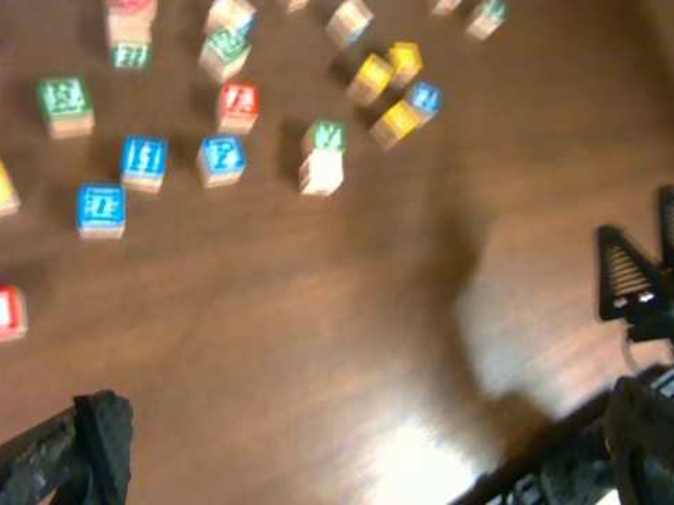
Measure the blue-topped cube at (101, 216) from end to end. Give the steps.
Physical span ≈ 4.1 cm
Edge pixels: (101, 184), (101, 237)
Span in pixels = 237 − 184 = 53 px
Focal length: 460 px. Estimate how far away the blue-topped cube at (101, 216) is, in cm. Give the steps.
Depth = focal length × physical span / span in pixels = 460 × 4.1 / 53 = 35.6 cm
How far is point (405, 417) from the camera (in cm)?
44.6
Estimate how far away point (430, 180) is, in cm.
52.9
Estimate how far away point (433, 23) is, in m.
0.594
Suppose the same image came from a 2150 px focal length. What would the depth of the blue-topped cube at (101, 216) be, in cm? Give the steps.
Depth = focal length × physical span / span in pixels = 2150 × 4.1 / 53 = 166.3 cm
